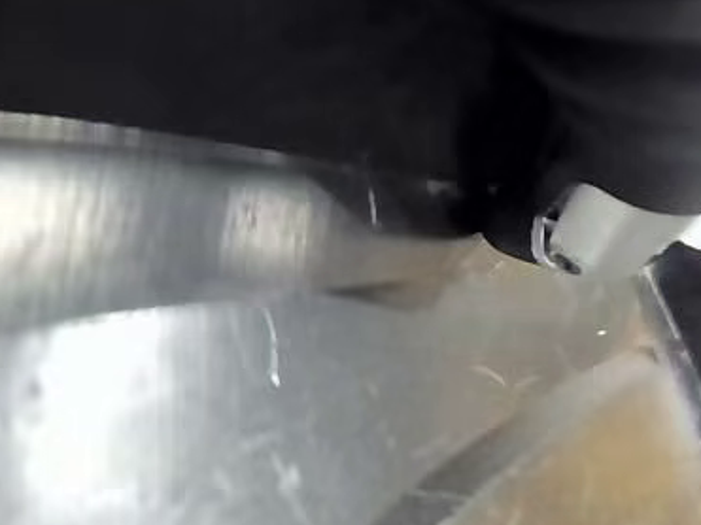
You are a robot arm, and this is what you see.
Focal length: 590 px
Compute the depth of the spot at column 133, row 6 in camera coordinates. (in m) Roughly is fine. 0.08 m
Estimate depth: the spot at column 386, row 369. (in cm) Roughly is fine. 12 cm
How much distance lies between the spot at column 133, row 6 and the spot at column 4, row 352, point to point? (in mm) 48 mm
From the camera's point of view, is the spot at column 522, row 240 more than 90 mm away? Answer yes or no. yes
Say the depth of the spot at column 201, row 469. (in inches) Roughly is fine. 3 in
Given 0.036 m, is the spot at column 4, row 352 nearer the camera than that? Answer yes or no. no
